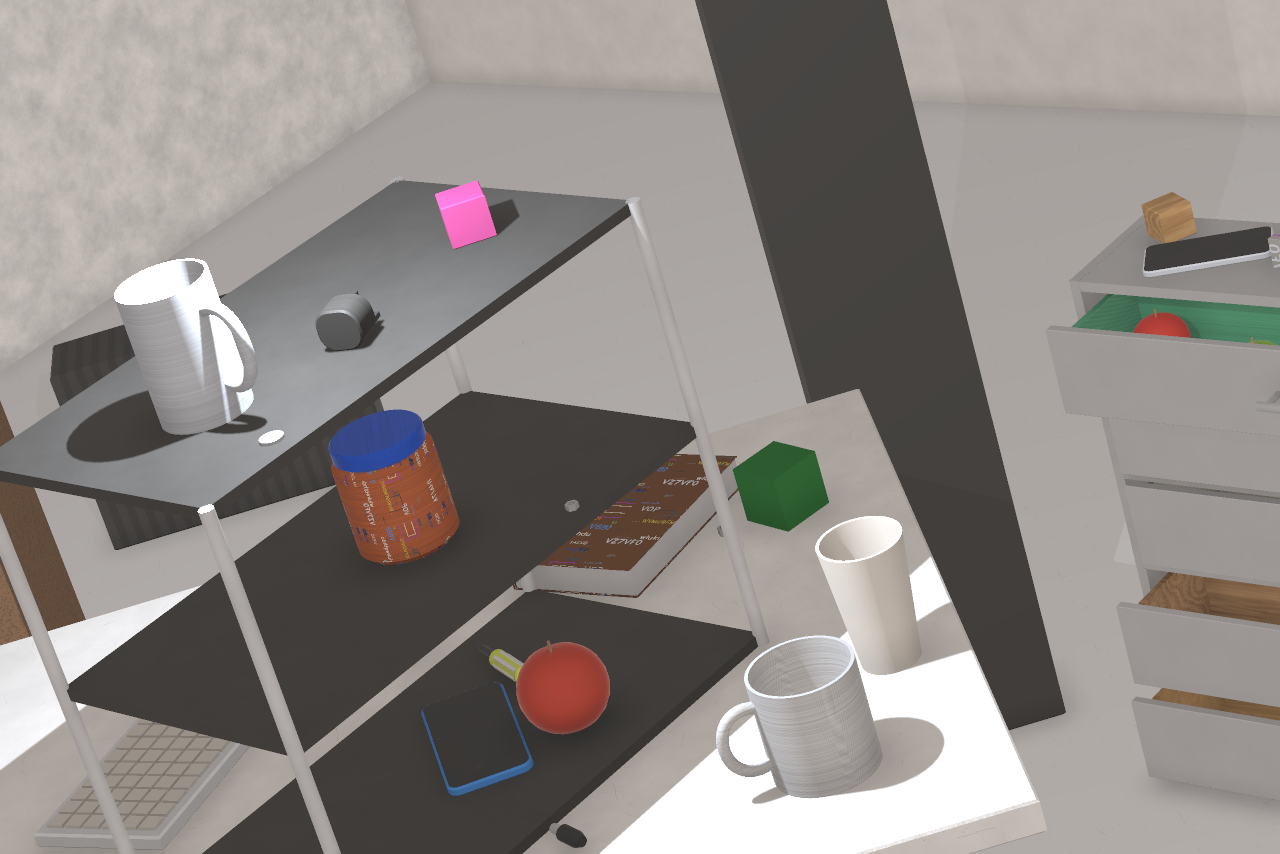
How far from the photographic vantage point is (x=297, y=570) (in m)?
2.802

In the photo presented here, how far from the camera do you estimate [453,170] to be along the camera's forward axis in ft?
22.272

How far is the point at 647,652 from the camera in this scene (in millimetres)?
2952

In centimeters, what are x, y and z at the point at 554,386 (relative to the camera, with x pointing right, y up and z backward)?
(-14.1, 6.7, -578.6)

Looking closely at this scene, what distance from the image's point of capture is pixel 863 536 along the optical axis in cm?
284.3

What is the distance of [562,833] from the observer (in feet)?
8.961

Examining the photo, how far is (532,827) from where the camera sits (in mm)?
2755

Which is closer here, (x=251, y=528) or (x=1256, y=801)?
(x=1256, y=801)

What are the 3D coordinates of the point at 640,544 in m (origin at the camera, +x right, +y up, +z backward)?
(0.000, -0.103, -3.086)

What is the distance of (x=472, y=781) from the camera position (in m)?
2.825

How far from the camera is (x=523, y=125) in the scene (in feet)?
22.652

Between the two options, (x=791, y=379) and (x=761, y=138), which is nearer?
(x=761, y=138)

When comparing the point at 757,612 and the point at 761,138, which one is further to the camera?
the point at 761,138

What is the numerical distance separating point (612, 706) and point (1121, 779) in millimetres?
1577

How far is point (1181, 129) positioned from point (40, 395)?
82.28 inches

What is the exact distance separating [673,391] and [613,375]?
153 millimetres

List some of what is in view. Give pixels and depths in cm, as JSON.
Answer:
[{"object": "coin", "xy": [271, 437], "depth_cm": 253.6}, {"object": "plug", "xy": [569, 835], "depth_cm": 272.5}]

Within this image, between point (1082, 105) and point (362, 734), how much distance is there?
3.524 meters
